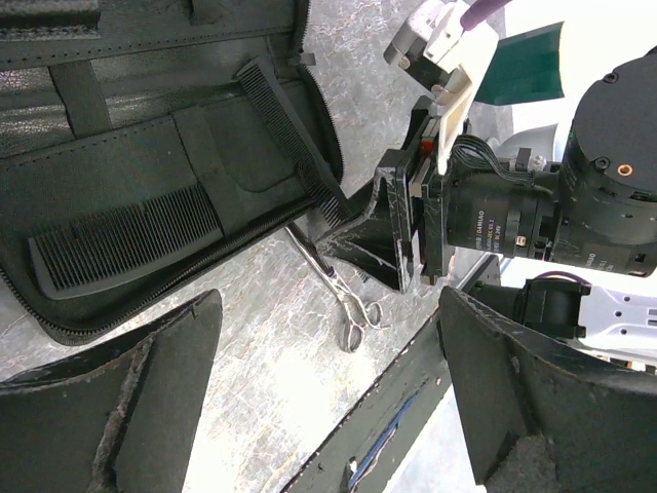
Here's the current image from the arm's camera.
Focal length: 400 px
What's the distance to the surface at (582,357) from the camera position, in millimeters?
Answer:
83 millimeters
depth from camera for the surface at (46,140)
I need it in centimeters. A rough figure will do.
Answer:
18 centimeters
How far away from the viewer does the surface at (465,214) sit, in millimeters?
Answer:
227 millimeters
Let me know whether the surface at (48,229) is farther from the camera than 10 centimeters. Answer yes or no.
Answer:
yes
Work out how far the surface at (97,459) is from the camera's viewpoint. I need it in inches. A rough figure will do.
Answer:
3 inches
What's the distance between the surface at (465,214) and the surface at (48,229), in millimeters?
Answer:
207 millimeters
